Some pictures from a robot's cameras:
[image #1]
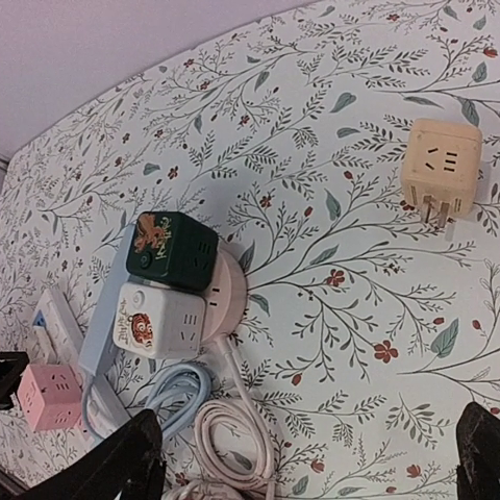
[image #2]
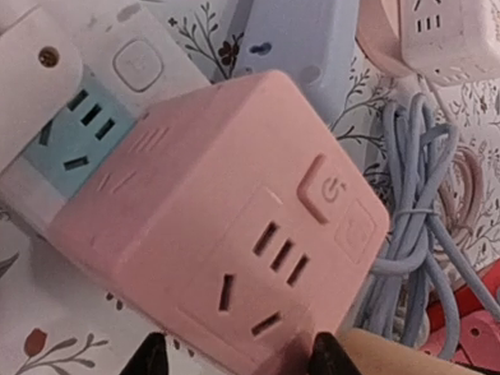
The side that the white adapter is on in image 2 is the right.
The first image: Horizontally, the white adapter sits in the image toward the left.
